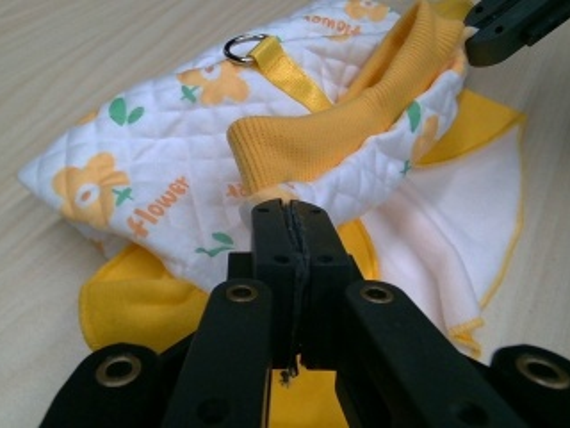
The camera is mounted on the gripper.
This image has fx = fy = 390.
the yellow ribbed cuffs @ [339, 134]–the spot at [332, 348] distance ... 66 millimetres
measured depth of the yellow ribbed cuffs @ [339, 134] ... 120 millimetres
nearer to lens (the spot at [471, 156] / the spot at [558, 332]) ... the spot at [558, 332]
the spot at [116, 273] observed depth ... 142 millimetres
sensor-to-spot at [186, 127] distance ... 144 millimetres
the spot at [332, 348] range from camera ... 80 millimetres
